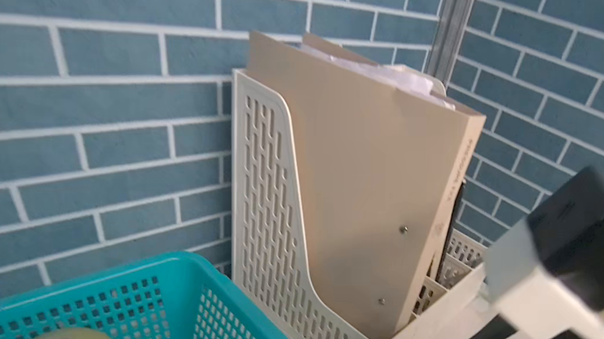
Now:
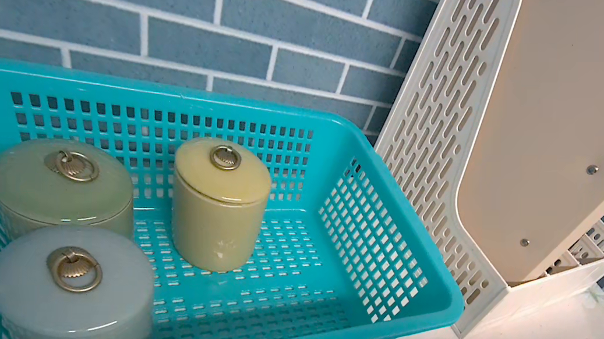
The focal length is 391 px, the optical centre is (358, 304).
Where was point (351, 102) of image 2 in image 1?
[196, 223]
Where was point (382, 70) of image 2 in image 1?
[212, 187]
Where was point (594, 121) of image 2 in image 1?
[387, 191]
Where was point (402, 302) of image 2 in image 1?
out of view
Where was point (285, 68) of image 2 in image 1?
[114, 225]
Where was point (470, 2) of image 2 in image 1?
[254, 122]
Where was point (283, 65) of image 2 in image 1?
[111, 224]
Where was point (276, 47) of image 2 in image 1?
[97, 213]
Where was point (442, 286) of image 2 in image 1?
out of view
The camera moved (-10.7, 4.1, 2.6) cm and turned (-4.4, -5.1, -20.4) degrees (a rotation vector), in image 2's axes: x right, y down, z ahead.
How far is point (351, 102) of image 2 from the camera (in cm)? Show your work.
In image 1: (196, 223)
Lens distortion: small, but non-square pixels can throw off triangulation
Estimated depth ≈ 50.8 cm
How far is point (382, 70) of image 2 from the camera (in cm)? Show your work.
In image 1: (212, 187)
Lens distortion: small, but non-square pixels can throw off triangulation
Estimated depth ≈ 49.1 cm
